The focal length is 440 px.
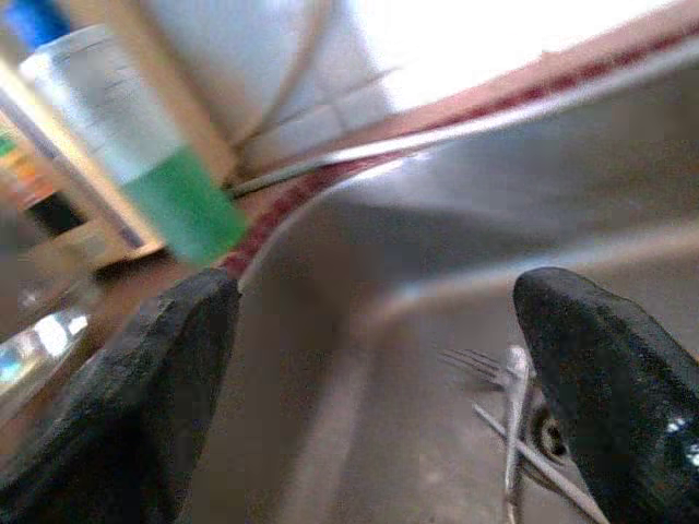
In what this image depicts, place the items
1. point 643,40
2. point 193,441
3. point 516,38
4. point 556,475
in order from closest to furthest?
point 193,441 < point 556,475 < point 643,40 < point 516,38

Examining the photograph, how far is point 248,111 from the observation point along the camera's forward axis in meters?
0.451

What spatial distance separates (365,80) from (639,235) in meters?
0.260

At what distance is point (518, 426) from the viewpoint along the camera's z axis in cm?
28.4

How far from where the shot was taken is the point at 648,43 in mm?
281

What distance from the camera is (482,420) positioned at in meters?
0.301

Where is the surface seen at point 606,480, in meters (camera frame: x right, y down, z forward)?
(0.042, 0.036, 0.070)

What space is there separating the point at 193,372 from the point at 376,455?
0.280 metres

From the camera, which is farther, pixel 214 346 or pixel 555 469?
pixel 555 469

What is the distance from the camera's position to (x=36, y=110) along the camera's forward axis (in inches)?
11.73

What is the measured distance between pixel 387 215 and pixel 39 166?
27.3cm

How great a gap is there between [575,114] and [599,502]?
10.71 inches

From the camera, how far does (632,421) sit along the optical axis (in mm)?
64

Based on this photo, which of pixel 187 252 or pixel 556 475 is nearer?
pixel 556 475

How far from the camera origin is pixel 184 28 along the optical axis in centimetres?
41.9

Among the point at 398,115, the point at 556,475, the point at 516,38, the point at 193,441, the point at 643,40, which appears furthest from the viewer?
the point at 398,115

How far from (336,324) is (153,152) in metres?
0.207

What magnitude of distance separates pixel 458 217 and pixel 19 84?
328 millimetres

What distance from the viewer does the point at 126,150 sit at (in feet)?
0.959

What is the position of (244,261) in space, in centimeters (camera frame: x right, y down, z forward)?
(-8.1, 0.4, 33.8)

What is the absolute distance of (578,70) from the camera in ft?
0.992

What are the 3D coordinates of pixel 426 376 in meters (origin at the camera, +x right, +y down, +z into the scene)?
(0.063, 0.097, 0.354)
